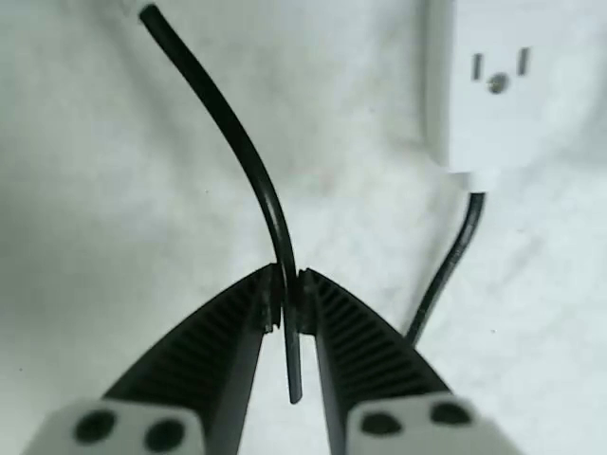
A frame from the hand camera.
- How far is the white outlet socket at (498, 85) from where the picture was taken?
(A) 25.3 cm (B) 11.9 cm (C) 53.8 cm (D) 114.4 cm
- (B) 11.9 cm
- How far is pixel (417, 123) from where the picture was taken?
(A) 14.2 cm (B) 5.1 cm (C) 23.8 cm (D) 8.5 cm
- (A) 14.2 cm
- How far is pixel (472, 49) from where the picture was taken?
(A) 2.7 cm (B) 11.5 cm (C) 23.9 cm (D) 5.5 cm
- (B) 11.5 cm
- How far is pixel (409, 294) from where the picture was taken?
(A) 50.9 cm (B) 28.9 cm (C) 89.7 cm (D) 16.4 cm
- (D) 16.4 cm
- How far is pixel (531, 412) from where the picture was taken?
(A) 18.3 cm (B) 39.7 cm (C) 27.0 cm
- (A) 18.3 cm
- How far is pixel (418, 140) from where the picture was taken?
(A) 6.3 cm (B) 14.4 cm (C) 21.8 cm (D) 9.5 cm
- (B) 14.4 cm
